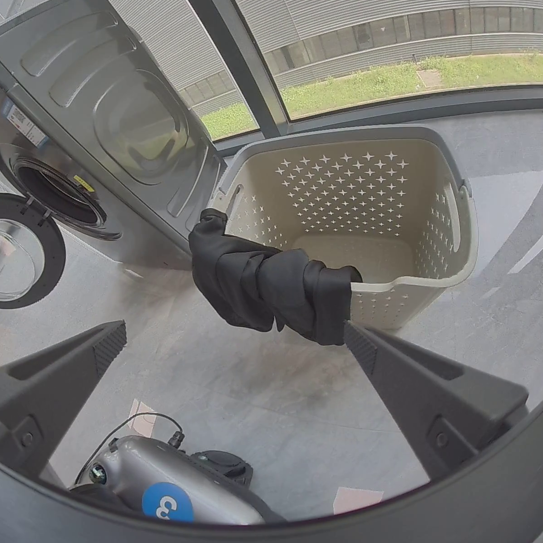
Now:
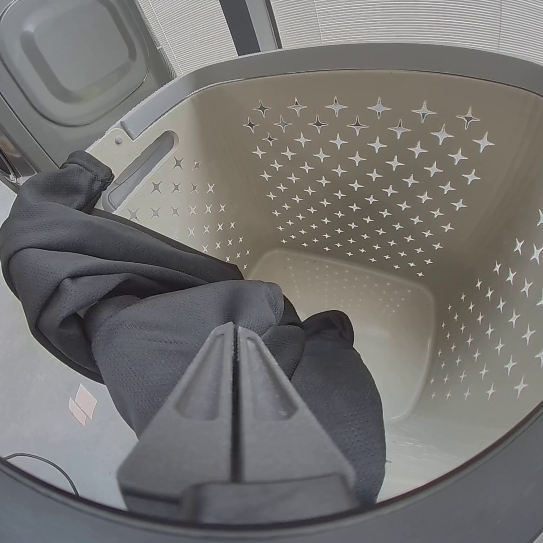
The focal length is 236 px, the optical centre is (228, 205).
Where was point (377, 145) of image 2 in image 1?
[349, 173]
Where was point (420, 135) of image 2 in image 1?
[369, 165]
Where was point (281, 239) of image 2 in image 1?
[305, 229]
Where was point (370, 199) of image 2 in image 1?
[353, 197]
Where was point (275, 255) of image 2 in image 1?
[303, 239]
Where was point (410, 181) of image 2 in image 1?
[370, 186]
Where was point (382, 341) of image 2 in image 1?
[381, 279]
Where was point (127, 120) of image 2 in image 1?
[221, 186]
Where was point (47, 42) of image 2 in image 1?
[126, 130]
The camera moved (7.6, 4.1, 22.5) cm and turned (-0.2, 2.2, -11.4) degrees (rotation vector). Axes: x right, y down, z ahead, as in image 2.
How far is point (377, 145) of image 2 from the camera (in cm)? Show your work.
In image 1: (349, 173)
Lens distortion: too large to triangulate
Estimated depth: about 20.8 cm
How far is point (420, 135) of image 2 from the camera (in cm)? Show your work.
In image 1: (369, 165)
Lens distortion: too large to triangulate
Estimated depth: about 17.3 cm
